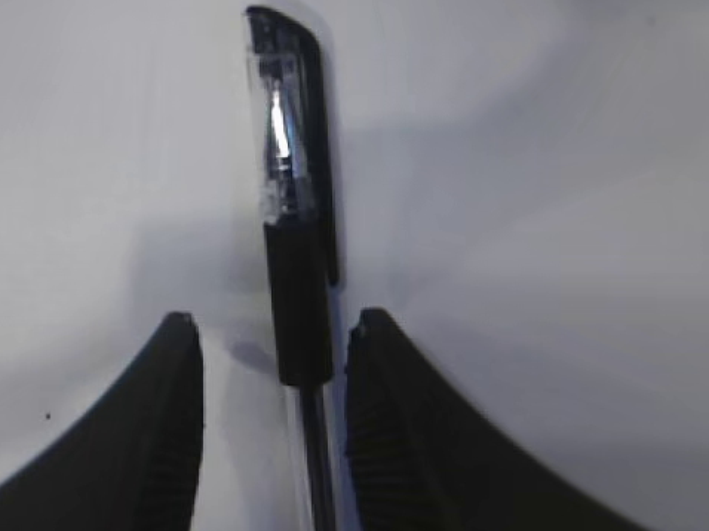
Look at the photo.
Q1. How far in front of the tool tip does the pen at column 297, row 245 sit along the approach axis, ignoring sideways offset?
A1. 0.016 m

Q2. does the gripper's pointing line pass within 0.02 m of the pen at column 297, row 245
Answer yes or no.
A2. Yes

